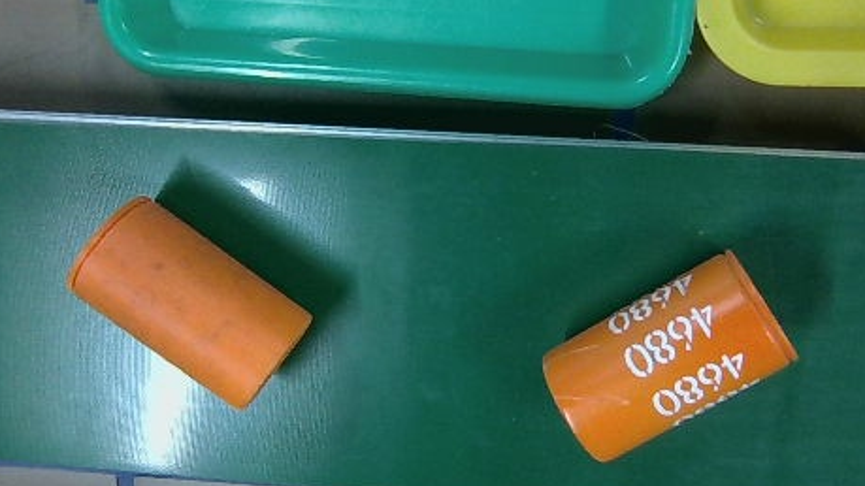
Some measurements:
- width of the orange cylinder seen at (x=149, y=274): 4.5 cm
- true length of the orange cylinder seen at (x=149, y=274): 8.3 cm
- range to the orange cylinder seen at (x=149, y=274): 32.8 cm
